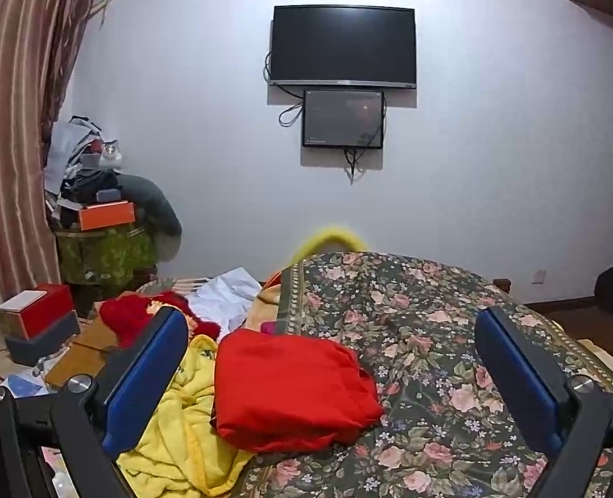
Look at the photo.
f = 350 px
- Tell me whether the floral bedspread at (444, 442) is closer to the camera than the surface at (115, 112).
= yes
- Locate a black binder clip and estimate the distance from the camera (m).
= not in frame
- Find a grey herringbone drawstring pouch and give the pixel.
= no grey herringbone drawstring pouch in this image
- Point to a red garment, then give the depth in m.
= (293, 391), 0.52 m
